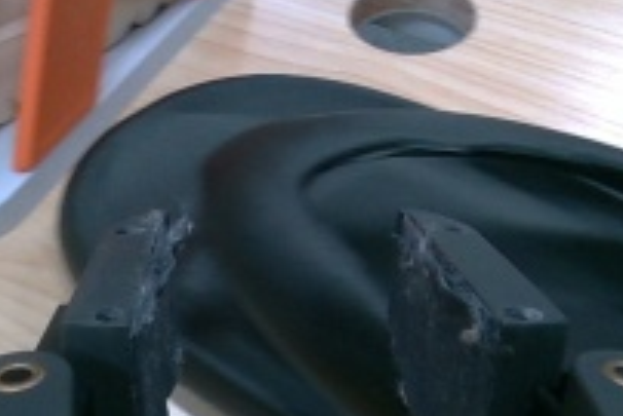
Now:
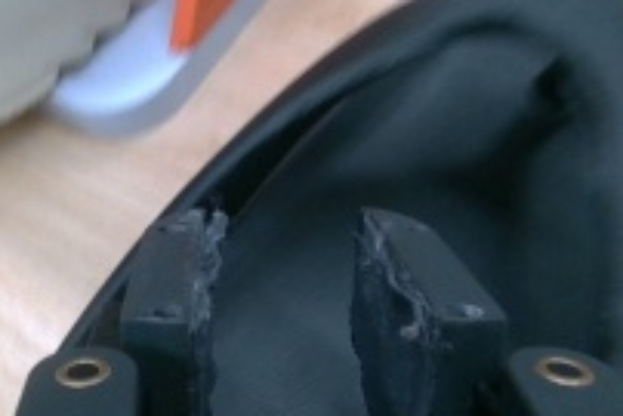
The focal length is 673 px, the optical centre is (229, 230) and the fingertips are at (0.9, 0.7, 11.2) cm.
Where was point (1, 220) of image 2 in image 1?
out of view
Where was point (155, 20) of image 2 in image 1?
[3, 143]
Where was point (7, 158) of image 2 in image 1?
out of view
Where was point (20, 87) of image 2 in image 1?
out of view
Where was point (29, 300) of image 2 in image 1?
out of view
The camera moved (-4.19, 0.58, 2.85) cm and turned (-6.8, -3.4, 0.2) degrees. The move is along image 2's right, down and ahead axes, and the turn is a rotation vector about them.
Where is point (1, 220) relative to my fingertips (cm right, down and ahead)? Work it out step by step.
Same point in image 1: out of view, so can't triangulate
Depth by eye ≈ 19.4 cm
Right of the camera = (x − centre x) × depth / focal length = (1 − 229) × 19.4 / 673 = -6.6 cm
Down from the camera = (y − centre y) × depth / focal length = (220 − 230) × 19.4 / 673 = -0.3 cm
From the fingertips = (right, down, depth) − fingertips = (-6.6, -0.3, 19.4) − (0.9, 0.7, 11.2) = (-7.5, -1.0, 8.2) cm
If I closed now, would that point be between the fingertips? no
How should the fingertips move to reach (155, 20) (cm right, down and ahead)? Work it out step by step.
Same point in image 1: (3, 143)
Lens distortion: small
Corrected for the turn = (3, 143) rotated by (6.8, 3.4, -0.2) degrees = (42, 63)
Shift in x = 42 − 155 = -113 px
Pixels from centre = 42 − 229 = -187 px
Depth = (focal length × move right − pixels from centre × move ahead) / shift = (673 × (-4.19) − (-187) × 2.85) / (-113) = (-2819.87 − (-532.95)) / (-113) = -2286.92 / (-113) = 20.2 cm
Right of the camera = (x − centre x) × depth / focal length = (155 − 229) × 20.2 / 673 = -2.2 cm
Down from the camera = (y − centre y) × depth / focal length = (20 − 230) × 20.2 / 673 = -6.3 cm
From the fingertips = (right, down, depth) − fingertips = (-2.2, -6.3, 20.2) − (0.9, 0.7, 11.2) = (-3.1, -7.0, 9.0) cm
If I closed now, would that point be between the fingertips? no
